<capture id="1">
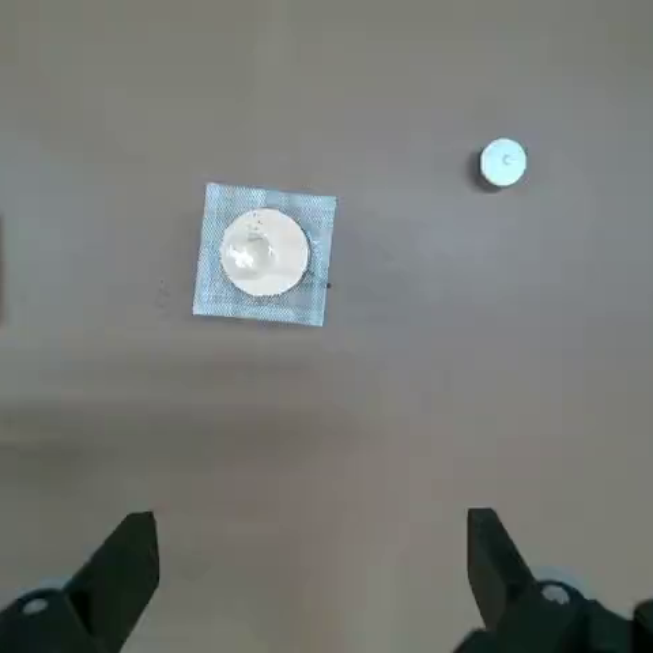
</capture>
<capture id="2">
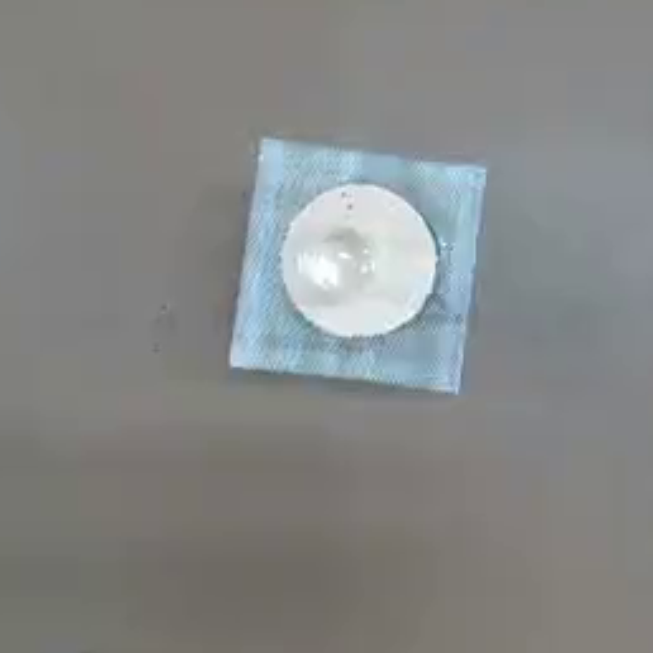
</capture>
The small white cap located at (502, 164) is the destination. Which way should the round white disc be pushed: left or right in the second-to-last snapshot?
right

